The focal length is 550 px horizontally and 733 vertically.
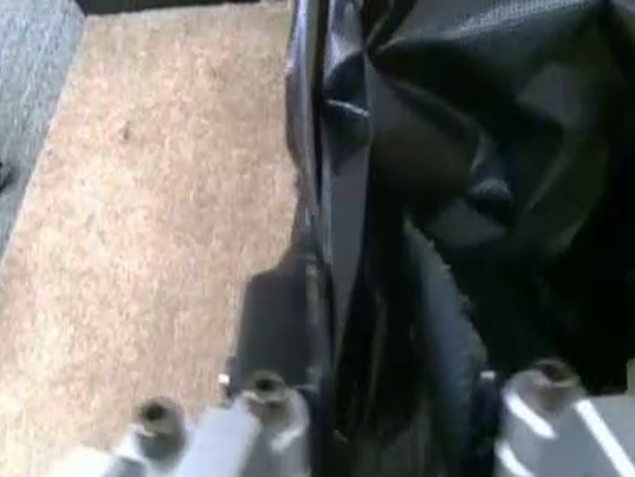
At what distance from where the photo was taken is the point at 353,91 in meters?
0.123

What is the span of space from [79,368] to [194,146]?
0.207 m

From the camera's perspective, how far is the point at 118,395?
51.0 cm

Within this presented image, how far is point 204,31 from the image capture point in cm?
63.7

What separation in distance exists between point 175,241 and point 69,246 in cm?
13.5

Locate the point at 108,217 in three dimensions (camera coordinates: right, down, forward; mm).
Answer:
(-230, -17, 589)

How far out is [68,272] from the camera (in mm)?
580

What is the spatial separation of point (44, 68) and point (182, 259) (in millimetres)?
342

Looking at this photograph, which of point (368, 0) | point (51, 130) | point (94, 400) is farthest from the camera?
point (51, 130)

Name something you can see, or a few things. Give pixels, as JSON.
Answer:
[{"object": "garbage bag", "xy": [541, 104]}]

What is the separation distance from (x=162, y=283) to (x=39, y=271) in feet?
0.532

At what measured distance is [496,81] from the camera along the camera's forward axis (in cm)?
13.5

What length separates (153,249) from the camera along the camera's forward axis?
557 mm

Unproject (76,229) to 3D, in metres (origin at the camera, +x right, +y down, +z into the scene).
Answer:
(-0.270, -0.008, 0.599)

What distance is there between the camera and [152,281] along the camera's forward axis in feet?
1.788

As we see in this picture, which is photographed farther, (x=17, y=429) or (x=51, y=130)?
(x=51, y=130)

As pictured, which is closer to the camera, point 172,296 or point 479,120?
point 479,120

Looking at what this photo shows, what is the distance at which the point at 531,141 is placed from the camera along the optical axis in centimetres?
13.8
